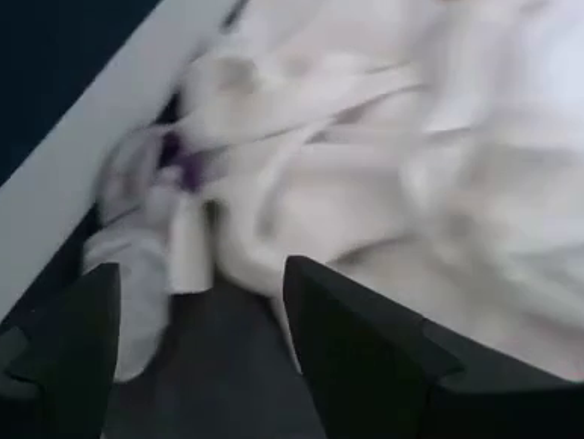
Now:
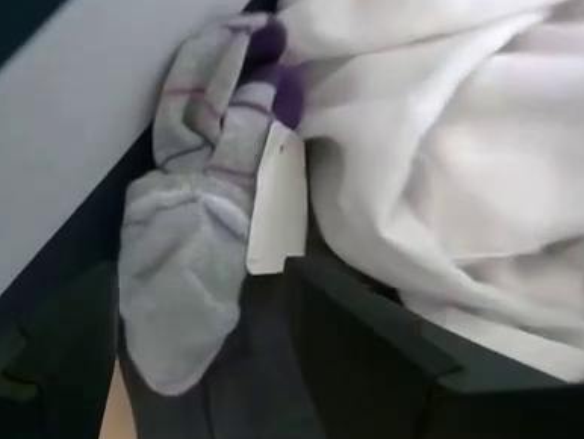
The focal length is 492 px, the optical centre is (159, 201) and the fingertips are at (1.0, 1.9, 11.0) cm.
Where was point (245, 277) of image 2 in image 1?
[170, 295]
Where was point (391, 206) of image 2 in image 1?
[252, 239]
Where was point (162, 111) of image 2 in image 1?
[106, 189]
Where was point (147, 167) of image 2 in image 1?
[97, 228]
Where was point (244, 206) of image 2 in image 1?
[162, 247]
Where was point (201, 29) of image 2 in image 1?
[130, 135]
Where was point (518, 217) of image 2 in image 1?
[325, 239]
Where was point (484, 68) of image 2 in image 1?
[300, 153]
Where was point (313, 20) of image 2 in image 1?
[201, 125]
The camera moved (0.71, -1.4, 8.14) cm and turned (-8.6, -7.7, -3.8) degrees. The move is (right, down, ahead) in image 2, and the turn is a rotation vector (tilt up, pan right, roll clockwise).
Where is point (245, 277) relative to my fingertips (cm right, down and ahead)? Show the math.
Match in image 1: (170, 295)
Lens distortion: small
With the camera's turn undone = (170, 295) rotated by (8.6, 7.7, 3.8) degrees = (232, 223)
Parallax in y = 223 − 277 = -54 px
Pixels from centre = 223 − 201 = 22 px
Depth = (focal length × move down − pixels from centre × move ahead) ÷ parallax = (492 × (-1.4) − 22 × 8.14) ÷ (-54) = (-688.8 − 179.08) ÷ (-54) = -867.88 ÷ (-54) = 16.1 cm
Right of the camera = (x − centre x) × depth ÷ focal length = (245 − 159) × 16.1 ÷ 492 = 2.8 cm
Down from the camera = (y − centre y) × depth ÷ focal length = (277 − 201) × 16.1 ÷ 492 = 2.5 cm
From the fingertips = (right, down, depth) − fingertips = (2.8, 2.5, 16.1) − (1.0, 1.9, 11.0) = (1.8, 0.6, 5.1) cm
Between the fingers? no
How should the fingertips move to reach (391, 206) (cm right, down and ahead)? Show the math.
Match in image 1: (252, 239)
Lens distortion: small
With the camera's turn undone = (252, 239) rotated by (8.6, 7.7, 3.8) degrees = (322, 174)
Parallax in x = 322 − 391 = -69 px
Pixels from centre = 322 − 159 = 163 px
Depth = (focal length × move right − pixels from centre × move ahead) ÷ parallax = (492 × 0.71 − 163 × 8.14) ÷ (-69) = (349.32 − 1326.82) ÷ (-69) = -977.5 ÷ (-69) = 14.2 cm
Right of the camera = (x − centre x) × depth ÷ focal length = (391 − 159) × 14.2 ÷ 492 = 6.7 cm
Down from the camera = (y − centre y) × depth ÷ focal length = (206 − 201) × 14.2 ÷ 492 = 0.1 cm
From the fingertips = (right, down, depth) − fingertips = (6.7, 0.1, 14.2) − (1.0, 1.9, 11.0) = (5.7, -1.8, 3.2) cm
Between the fingers? no
